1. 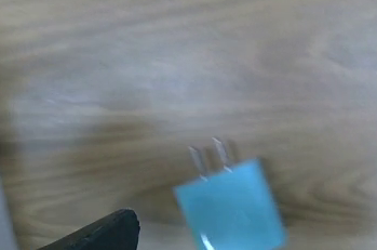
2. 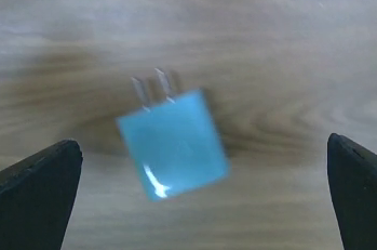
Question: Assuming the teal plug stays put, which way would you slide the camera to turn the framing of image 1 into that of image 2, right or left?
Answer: Right

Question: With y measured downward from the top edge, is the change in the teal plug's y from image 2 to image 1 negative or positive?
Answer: Positive

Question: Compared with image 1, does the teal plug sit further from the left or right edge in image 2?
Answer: Right

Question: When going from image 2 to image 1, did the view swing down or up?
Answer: Up

